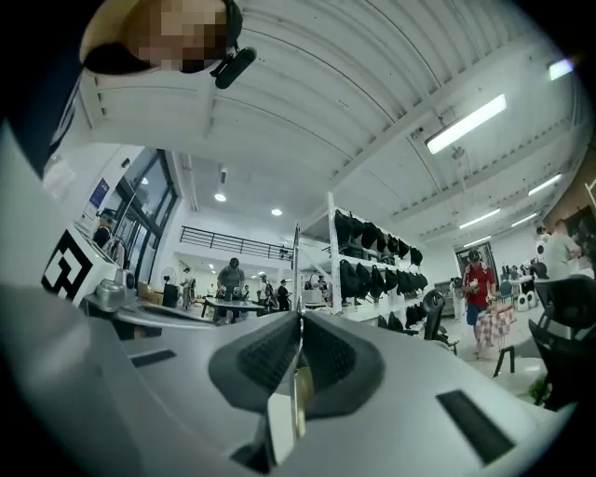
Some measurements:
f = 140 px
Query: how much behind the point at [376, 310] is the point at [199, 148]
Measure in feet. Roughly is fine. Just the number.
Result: 1
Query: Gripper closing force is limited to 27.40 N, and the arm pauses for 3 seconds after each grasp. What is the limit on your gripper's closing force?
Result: 27.40 N
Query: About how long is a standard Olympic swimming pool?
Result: A standard Olympic swimming pool is 50 metres long.
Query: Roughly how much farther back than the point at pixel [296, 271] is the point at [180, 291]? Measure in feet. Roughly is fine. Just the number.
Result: 9
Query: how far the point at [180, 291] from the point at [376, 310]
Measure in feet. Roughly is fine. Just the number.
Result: 20
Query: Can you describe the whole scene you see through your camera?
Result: I'm looking through a wide fisheye view at a bright indoor space with a ribbed white ceiling and several people standing around. A white rack holding rows of dark items stands near the middle, and a person in a red top is on the right. A grey surface and dark gripper parts fill the foreground.
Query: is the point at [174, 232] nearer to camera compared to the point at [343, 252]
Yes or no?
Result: no
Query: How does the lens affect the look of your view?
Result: The wide fisheye lens bends straight lines and leaves the corners dark.
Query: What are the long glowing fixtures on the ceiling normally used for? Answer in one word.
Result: Lighting
